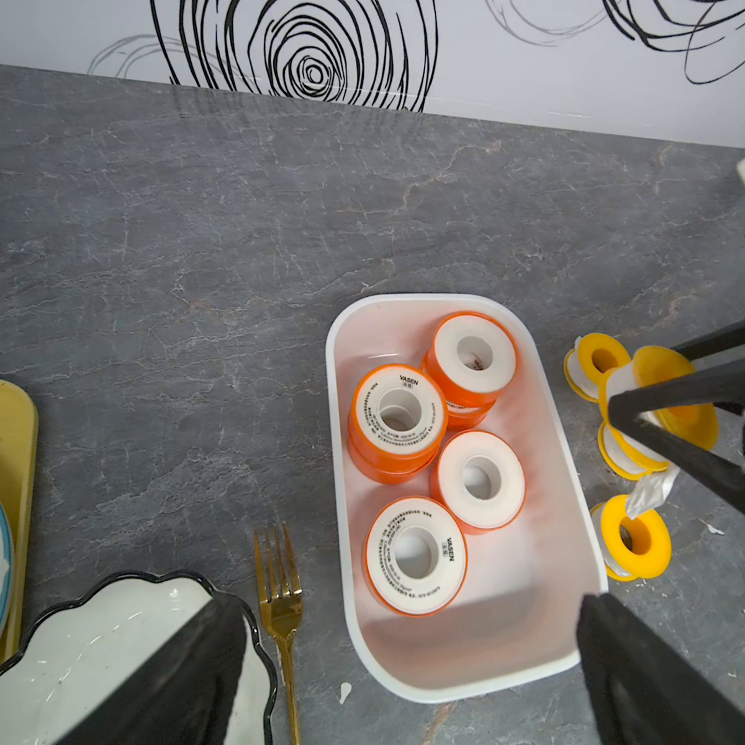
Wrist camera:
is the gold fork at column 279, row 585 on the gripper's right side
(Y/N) N.
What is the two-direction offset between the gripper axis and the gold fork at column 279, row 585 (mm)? 87 mm left; 154 mm down.
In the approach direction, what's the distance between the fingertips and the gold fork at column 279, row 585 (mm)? 127 mm.
